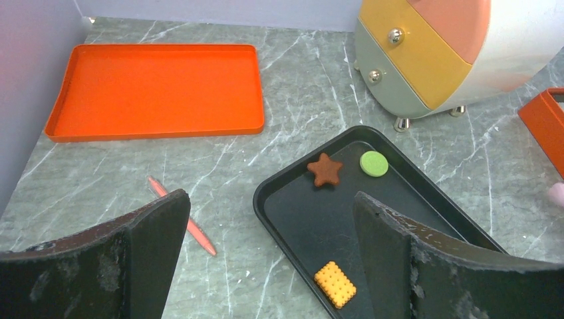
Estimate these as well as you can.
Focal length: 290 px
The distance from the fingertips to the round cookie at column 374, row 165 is 0.33 m.
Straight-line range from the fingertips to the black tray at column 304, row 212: 0.26 m.
